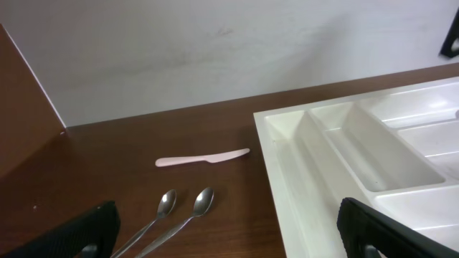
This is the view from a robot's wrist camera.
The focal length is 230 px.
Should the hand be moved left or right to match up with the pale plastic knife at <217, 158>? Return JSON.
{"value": "left"}

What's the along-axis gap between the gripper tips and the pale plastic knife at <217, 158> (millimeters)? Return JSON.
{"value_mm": 276}

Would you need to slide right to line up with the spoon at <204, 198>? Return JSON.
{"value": false}

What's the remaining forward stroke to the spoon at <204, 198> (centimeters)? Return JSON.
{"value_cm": 17.1}

